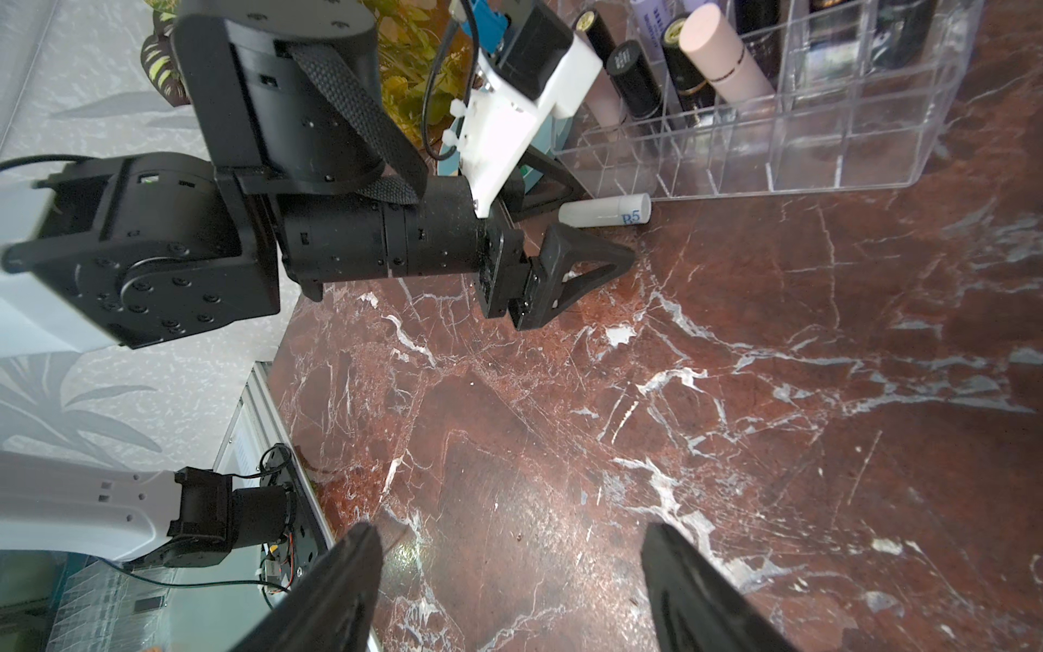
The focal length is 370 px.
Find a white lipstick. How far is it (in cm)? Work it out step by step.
Position in the image: (607, 209)
Opposite edges: (557, 218), (651, 207)
Span in the image = sqrt((651 - 557)^2 + (218 - 207)^2) = 95 px
Physical span ≈ 7.1 cm
Depth = focal length * physical span / span in the image = 370 * 7.1 / 95 = 27.7 cm
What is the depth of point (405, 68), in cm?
42.1
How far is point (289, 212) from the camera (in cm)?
18.3
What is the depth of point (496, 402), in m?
0.315
